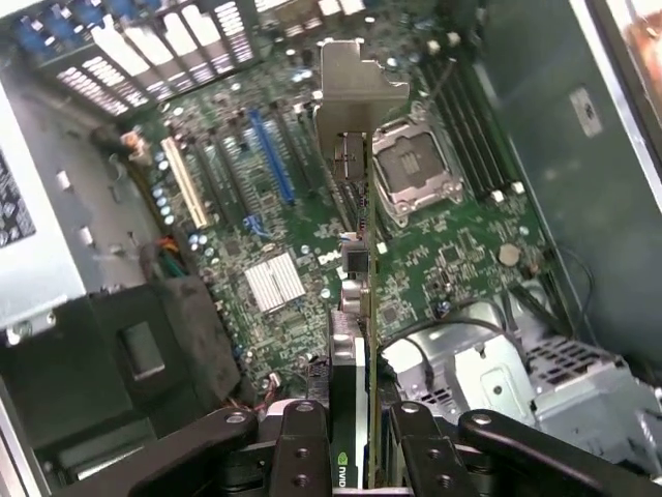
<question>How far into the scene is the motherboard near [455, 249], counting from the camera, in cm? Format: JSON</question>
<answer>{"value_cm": 37.9}</answer>
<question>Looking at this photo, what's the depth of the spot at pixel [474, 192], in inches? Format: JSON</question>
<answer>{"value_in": 14.9}</answer>
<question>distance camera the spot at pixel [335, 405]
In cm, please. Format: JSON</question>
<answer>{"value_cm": 12.9}</answer>
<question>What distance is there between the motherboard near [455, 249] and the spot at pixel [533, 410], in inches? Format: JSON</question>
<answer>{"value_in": 5.8}</answer>
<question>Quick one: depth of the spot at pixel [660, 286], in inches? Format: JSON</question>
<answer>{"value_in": 10.3}</answer>
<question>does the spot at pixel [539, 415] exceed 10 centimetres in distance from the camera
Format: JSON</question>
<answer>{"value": true}</answer>
